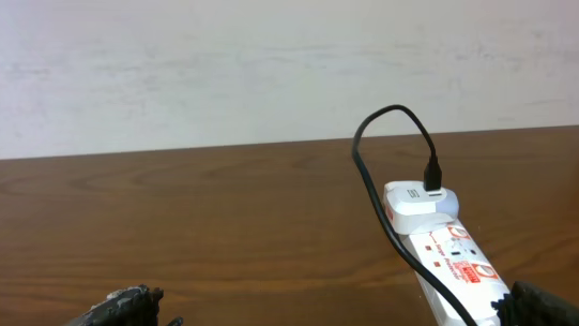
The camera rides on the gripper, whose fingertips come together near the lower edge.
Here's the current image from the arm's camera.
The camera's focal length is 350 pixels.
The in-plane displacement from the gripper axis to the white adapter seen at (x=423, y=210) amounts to 9.5cm to the right and 8.6cm down.
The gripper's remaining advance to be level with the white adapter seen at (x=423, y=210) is 22.8cm.
